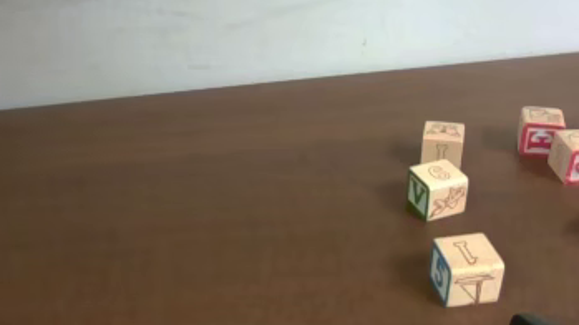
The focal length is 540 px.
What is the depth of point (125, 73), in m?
0.64
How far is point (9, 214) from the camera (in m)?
0.46
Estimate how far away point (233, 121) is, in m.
0.57
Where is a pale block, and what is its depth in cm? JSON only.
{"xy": [467, 272], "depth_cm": 30.9}
